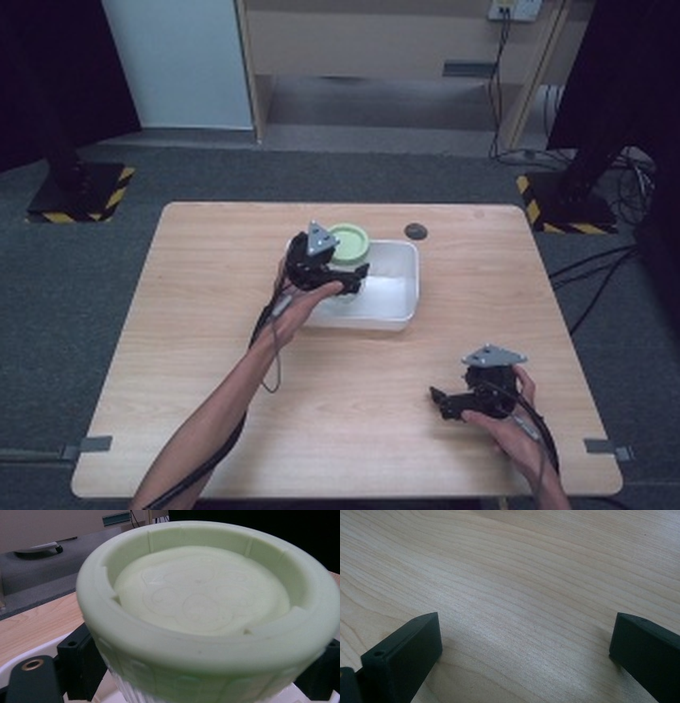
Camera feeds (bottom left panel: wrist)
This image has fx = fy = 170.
Which one is less deep in the scene, the surface at (49, 653) or the surface at (74, 682)?
The surface at (74, 682), by the look of it.
Range to the surface at (28, 531)?
That's 104.4 cm.
distance from the surface at (49, 653) to the surface at (13, 544)?
The distance is about 133.4 cm.
